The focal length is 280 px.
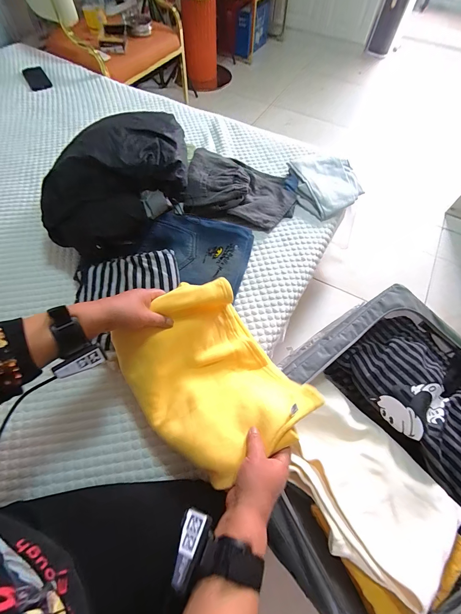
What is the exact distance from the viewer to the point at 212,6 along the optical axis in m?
1.594

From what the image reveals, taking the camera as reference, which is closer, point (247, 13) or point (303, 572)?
point (303, 572)

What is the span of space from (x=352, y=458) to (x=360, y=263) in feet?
2.778

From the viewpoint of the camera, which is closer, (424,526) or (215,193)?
(424,526)

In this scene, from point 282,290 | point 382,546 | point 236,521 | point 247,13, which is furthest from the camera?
point 247,13

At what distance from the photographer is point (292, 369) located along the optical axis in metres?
0.609

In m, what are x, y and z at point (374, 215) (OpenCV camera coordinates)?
(0.632, -0.402, 1.217)

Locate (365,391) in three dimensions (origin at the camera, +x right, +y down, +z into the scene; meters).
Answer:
(0.306, 0.191, 0.628)

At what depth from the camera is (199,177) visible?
0.762 meters

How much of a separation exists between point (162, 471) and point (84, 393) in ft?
0.724

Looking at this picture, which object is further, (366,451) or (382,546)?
(366,451)

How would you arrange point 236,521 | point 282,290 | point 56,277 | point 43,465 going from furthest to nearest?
1. point 56,277
2. point 282,290
3. point 43,465
4. point 236,521

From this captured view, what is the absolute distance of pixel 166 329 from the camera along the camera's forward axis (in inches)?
19.64

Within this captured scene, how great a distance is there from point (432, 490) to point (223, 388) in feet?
1.422

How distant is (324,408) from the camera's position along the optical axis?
596 mm

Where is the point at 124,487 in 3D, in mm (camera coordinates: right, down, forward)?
(-167, 284, 437)

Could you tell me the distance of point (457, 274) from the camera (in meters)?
1.232

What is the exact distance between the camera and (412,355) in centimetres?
62.1

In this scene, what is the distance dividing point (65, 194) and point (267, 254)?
493mm

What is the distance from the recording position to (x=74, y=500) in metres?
0.415

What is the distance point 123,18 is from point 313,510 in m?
2.129

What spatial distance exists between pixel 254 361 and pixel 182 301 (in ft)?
0.622

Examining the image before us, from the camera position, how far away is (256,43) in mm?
2014
